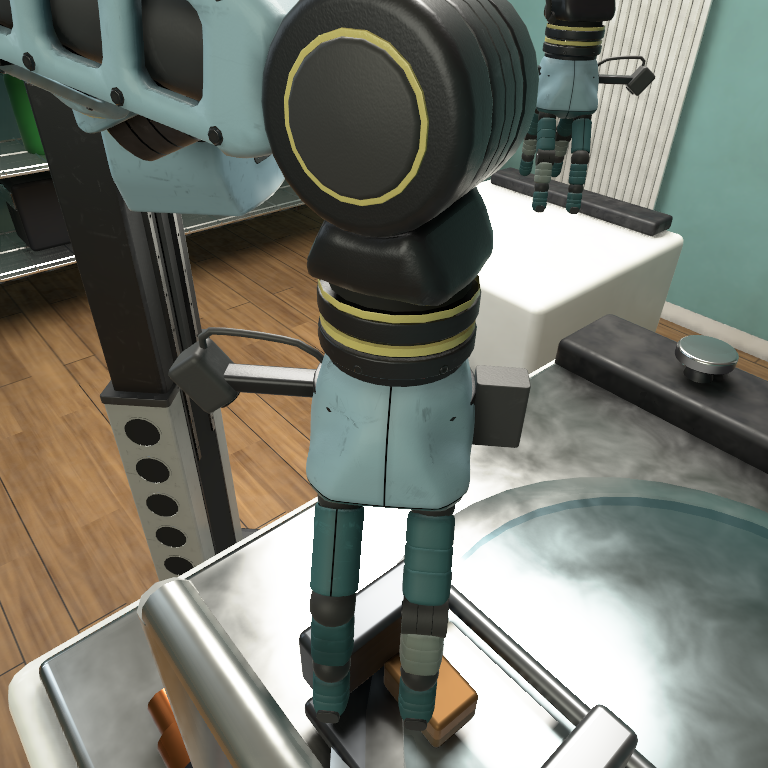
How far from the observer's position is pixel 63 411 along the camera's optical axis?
7.745 ft

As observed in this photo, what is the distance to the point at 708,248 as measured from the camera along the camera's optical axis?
2755mm

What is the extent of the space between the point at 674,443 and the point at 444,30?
68.8 centimetres

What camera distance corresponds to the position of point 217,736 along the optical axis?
202 millimetres

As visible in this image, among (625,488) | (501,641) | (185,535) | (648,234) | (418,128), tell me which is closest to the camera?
(418,128)

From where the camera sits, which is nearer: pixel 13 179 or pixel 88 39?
pixel 88 39

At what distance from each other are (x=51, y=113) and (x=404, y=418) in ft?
2.362

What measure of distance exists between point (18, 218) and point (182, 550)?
222.0cm

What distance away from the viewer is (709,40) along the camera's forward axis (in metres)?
2.451

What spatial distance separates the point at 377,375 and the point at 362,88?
0.092 meters

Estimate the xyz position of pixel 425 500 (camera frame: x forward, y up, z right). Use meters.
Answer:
(0.228, -0.043, 0.015)

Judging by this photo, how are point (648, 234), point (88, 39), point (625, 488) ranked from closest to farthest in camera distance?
point (88, 39) → point (625, 488) → point (648, 234)

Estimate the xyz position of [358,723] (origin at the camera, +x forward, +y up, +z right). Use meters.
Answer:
(0.434, -0.240, -0.018)

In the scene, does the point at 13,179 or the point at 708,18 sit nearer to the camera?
the point at 708,18

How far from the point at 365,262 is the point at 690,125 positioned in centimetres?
296.3

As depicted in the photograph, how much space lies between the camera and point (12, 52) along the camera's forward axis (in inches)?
8.51

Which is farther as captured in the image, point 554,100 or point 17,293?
point 17,293

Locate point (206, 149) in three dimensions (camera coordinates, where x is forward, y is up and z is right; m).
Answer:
(0.664, 0.254, -0.192)

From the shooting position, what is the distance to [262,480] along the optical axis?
81.79 inches

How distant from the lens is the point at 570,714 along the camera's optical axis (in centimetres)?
41.8

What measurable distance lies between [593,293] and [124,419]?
3.498ft

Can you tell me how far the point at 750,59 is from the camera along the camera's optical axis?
237.1 centimetres

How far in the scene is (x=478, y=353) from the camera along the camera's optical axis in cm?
153.2
